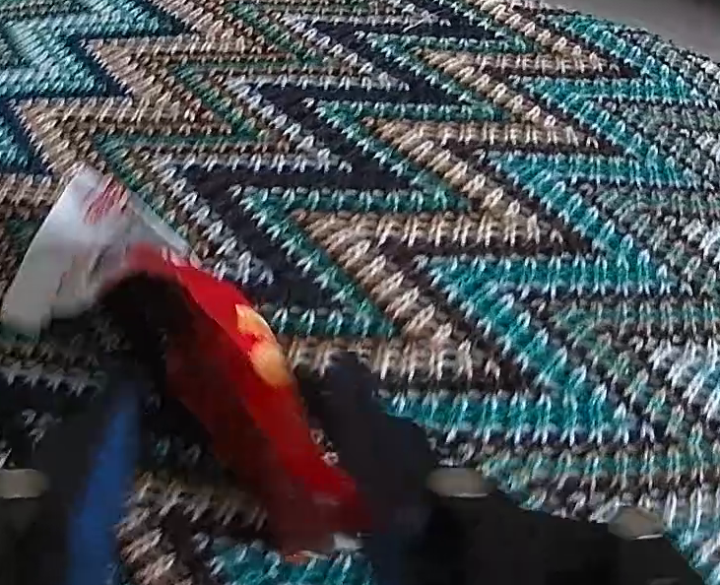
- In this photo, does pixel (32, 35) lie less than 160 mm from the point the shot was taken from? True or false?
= false
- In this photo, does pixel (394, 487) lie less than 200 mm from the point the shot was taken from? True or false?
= true
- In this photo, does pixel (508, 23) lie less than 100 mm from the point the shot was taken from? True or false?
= false
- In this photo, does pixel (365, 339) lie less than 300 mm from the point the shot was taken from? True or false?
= true
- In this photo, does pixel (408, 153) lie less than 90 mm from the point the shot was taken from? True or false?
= false
